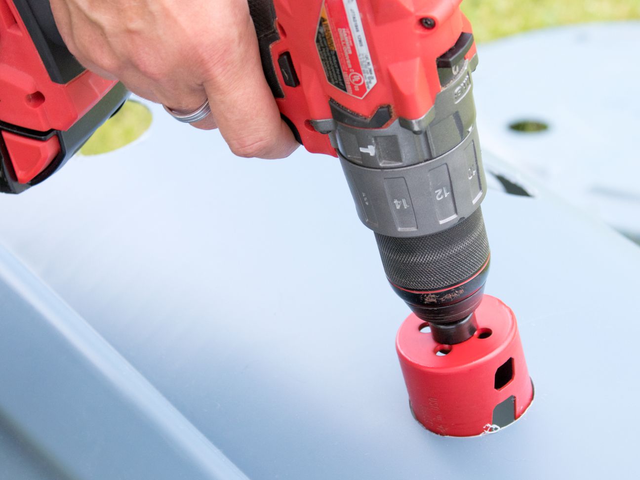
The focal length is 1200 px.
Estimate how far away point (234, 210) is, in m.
0.644
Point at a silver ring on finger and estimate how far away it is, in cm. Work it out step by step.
Pixel: (190, 115)
Opposite edges: (165, 110), (210, 112)
Span in pixels = √((210 - 165)² + (112 - 110)²) = 45 px
Real span ≈ 2.0 cm
Depth = focal length · real span / span in pixels = 1200 · 2.0 / 45 = 53.3 cm
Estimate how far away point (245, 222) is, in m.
0.634
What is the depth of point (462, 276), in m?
0.471
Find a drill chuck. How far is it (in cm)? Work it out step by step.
Pixel: (441, 274)
Opposite edges: (435, 233), (451, 342)
Span in pixels = √((451 - 435)² + (342 - 233)²) = 110 px
Real span ≈ 4.4 cm
Depth = focal length · real span / span in pixels = 1200 · 4.4 / 110 = 48.0 cm
